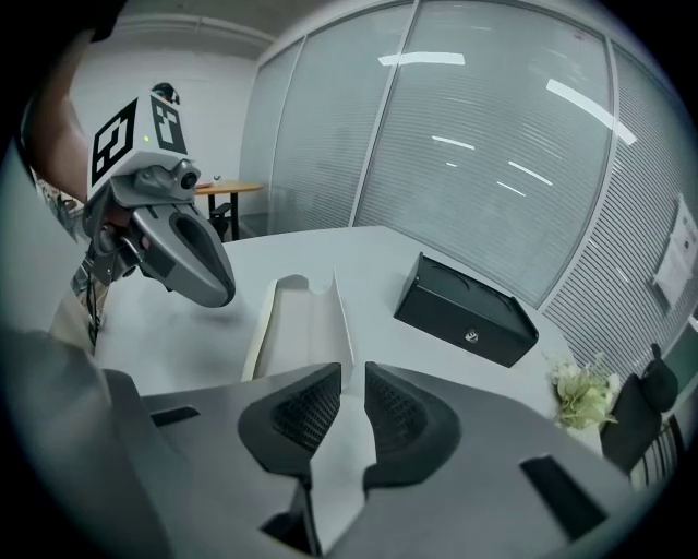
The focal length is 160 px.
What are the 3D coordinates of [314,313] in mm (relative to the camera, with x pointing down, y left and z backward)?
(47, 53, -233)

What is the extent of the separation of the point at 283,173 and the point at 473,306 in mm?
1738

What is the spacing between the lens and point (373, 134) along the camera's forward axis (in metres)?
0.75

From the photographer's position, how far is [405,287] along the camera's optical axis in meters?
0.31

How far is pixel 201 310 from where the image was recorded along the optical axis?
0.600ft

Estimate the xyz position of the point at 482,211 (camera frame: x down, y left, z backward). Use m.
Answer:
(-0.307, -0.574, -0.584)

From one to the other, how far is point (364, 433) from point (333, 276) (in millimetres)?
243

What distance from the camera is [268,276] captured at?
281mm

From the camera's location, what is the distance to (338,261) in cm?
39.2

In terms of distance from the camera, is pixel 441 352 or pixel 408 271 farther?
pixel 408 271

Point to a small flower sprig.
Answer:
[585,399]

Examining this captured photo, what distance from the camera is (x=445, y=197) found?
664 mm

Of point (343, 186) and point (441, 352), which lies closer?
point (441, 352)

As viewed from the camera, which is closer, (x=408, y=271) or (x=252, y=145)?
(x=408, y=271)

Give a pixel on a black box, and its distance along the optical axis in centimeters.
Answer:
(462, 309), 21.5 centimeters

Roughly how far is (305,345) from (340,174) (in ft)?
3.65

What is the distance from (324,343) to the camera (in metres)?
0.20

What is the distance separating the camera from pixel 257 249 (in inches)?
13.81

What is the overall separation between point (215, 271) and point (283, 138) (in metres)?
1.79
